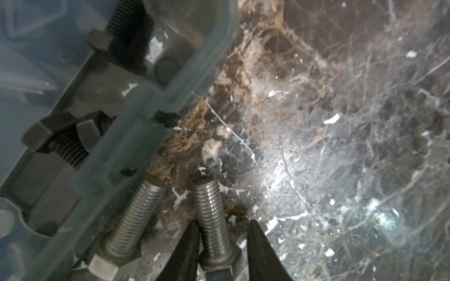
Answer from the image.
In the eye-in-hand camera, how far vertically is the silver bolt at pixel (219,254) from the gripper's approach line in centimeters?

Just 0.4 cm down.

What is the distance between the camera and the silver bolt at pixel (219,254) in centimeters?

It's about 8.8 cm away.

